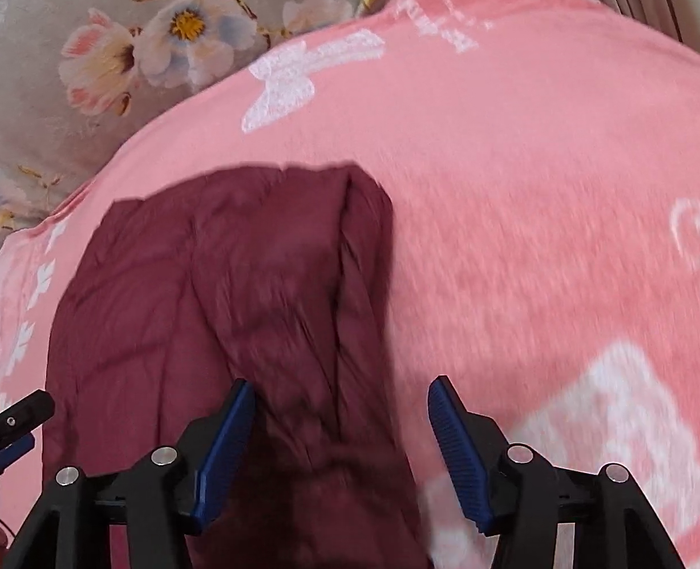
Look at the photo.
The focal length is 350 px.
Input: Work out how far the point at (x=253, y=130) is from the camera's viewpoint.
Output: 15.6 inches
Input: Say which is more distant from the camera: the point at (x=357, y=103) or the point at (x=559, y=343).
Output: the point at (x=357, y=103)
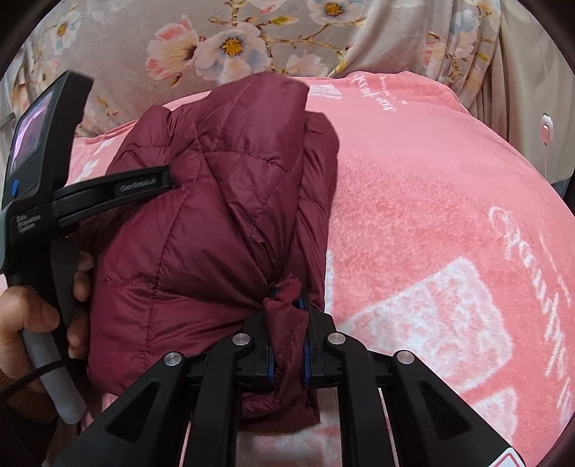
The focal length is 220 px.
Input: Work out how far the point at (x=308, y=412) is from the camera's viewpoint.
Output: 3.4 inches
Input: Say which is more distant from the camera: the point at (x=303, y=205) or the point at (x=264, y=230).
Output: the point at (x=303, y=205)
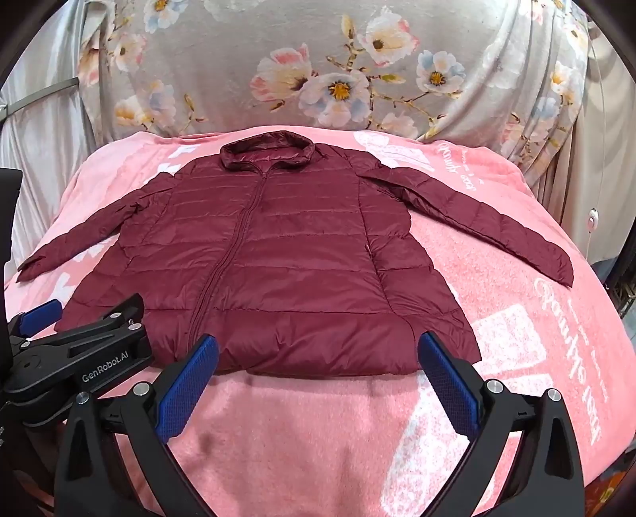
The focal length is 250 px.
Input: Work out how far the point at (x=206, y=84) is from the camera's viewpoint.
Output: 21.0 inches
Input: Say which is more distant from the camera: the point at (x=439, y=295) or the point at (x=452, y=230).
Output: the point at (x=452, y=230)
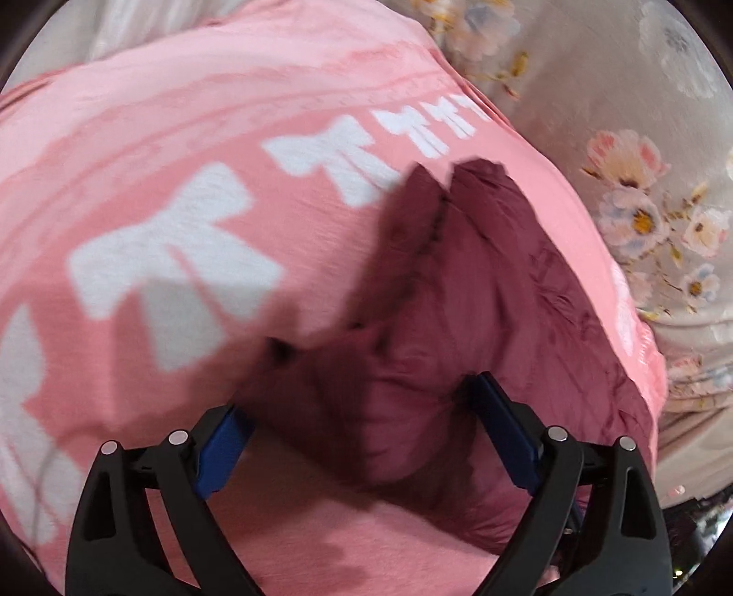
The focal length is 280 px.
Input: Work out how far the point at (x=141, y=437) is from the camera's viewpoint.
Output: 3.1 inches
Input: Say which is more distant from the camera: the point at (x=322, y=494) or the point at (x=306, y=112).
Output: the point at (x=306, y=112)
